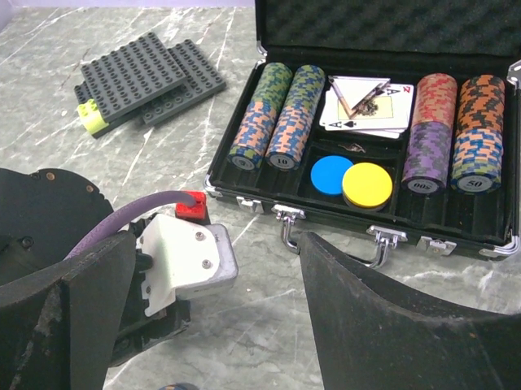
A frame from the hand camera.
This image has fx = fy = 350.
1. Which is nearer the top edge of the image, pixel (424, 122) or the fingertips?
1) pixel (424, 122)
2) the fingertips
1) pixel (424, 122)
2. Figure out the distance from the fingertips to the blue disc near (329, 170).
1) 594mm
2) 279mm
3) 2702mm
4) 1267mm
2) 279mm
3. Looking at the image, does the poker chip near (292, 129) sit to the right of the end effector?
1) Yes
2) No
1) Yes
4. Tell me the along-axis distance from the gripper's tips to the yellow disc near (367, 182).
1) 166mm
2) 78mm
1) 166mm
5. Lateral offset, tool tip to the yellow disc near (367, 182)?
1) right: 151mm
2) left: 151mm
1) right: 151mm
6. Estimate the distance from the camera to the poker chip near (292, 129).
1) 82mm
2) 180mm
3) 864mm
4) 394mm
4) 394mm
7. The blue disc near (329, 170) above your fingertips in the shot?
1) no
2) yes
2) yes
